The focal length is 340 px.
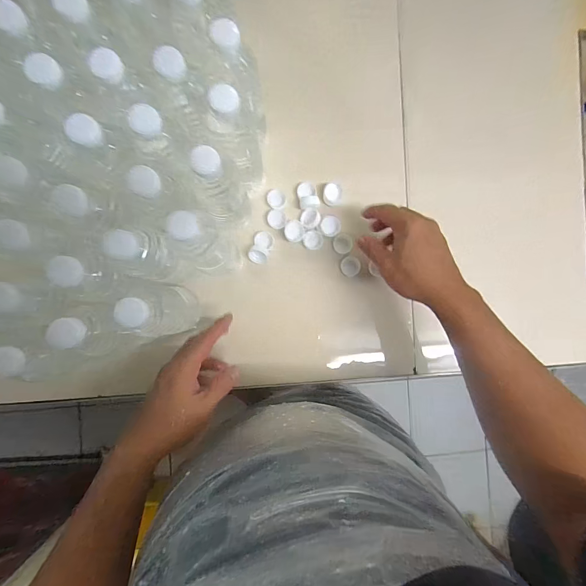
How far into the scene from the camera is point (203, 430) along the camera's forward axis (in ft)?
1.163

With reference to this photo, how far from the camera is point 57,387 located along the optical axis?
1.881 feet

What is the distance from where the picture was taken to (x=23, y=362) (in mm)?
319

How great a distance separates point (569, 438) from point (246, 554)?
26.4 cm

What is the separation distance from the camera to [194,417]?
1.156ft

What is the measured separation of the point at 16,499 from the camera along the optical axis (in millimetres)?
1203

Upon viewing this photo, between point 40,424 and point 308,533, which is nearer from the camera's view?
point 308,533

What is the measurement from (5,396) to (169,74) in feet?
1.661

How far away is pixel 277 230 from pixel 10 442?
1.409 metres

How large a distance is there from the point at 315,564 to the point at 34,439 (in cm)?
153.3

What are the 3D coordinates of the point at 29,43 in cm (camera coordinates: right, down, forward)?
(-25.1, -24.0, 35.0)

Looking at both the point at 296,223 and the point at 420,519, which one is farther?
the point at 296,223

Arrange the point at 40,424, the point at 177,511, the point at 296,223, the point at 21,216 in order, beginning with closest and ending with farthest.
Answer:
the point at 177,511
the point at 21,216
the point at 296,223
the point at 40,424

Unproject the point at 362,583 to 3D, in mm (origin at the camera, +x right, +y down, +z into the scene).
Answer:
(38, 158, 176)

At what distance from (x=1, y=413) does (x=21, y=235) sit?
1.296m

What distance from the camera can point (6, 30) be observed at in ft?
1.091

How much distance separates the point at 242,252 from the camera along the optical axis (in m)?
0.478

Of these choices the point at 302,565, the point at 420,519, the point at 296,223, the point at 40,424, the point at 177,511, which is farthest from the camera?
the point at 40,424

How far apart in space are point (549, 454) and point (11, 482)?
1607 mm

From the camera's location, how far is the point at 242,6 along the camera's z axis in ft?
1.513

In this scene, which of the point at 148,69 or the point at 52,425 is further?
the point at 52,425

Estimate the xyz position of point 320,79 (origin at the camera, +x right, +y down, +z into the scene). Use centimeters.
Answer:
(4.2, -30.8, 49.6)

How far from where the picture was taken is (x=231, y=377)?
38.8 cm
